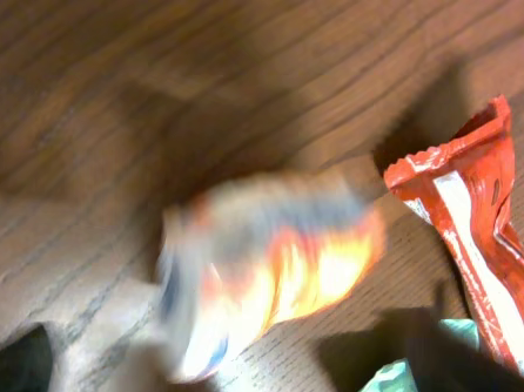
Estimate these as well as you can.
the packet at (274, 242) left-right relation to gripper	right
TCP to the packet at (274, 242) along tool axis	1.7 inches
